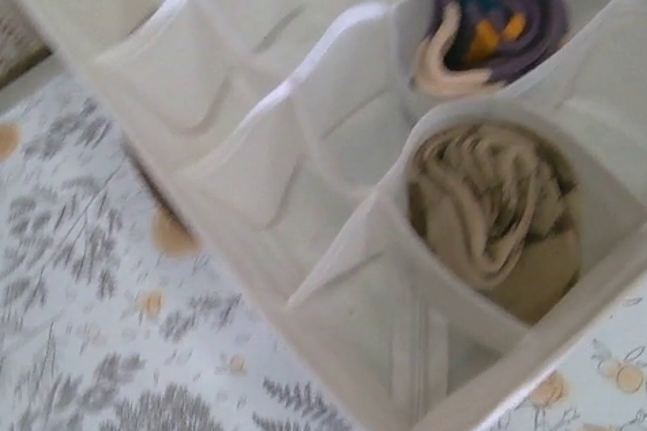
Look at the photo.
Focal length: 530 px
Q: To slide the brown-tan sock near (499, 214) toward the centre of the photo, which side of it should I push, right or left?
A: Right.
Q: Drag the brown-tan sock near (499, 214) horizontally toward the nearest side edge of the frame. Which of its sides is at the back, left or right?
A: Left.
